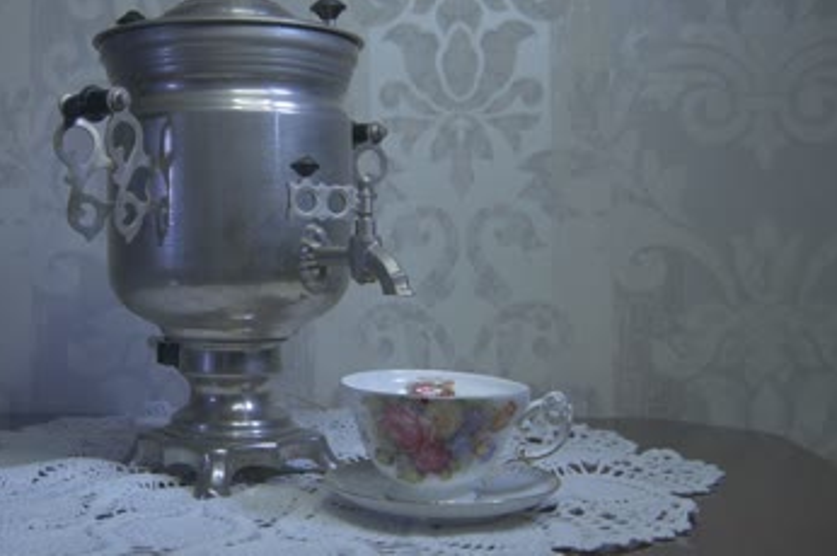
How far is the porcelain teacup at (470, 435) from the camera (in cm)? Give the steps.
Edges: (353, 419), (571, 419)
Actual size ~ 13.9 cm
Size in pixels = 571 - 353 = 218 px
Focal length ~ 1140 px
Depth = focal length * actual size / size in pixels = 1140 * 13.9 / 218 = 72.7 cm
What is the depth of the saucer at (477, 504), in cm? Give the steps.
Edges: (325, 482), (560, 484)
Actual size ~ 15.2 cm
Size in pixels = sqrt((560 - 325)**2 + (484 - 482)**2) = 235 px
Depth = focal length * actual size / size in pixels = 1140 * 15.2 / 235 = 73.7 cm
